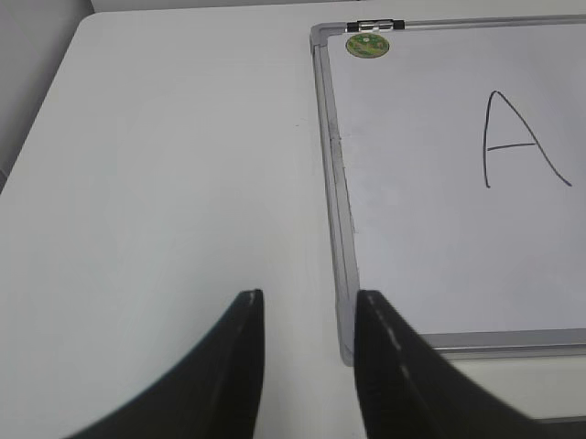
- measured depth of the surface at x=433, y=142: 0.478 m.
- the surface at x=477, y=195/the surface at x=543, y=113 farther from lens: The surface at x=543, y=113.
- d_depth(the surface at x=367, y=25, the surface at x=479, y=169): 0.170 m.
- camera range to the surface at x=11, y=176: 0.467 m.
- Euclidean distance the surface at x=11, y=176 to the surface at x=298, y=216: 0.299 m.
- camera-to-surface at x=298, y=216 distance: 0.426 m.
